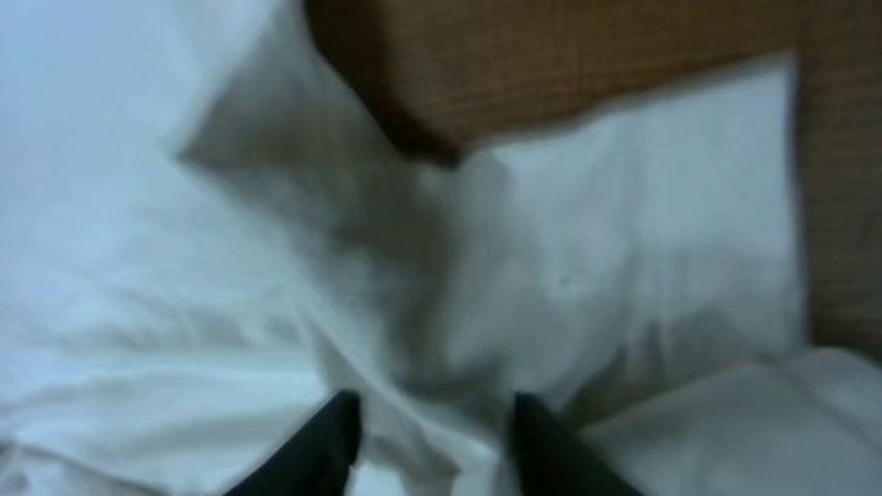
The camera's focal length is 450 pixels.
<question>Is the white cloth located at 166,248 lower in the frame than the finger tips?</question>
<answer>no</answer>
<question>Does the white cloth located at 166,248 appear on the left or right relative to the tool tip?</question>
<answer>left</answer>
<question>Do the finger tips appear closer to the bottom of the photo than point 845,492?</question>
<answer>no</answer>
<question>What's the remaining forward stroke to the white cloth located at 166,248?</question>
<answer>8.1 cm</answer>
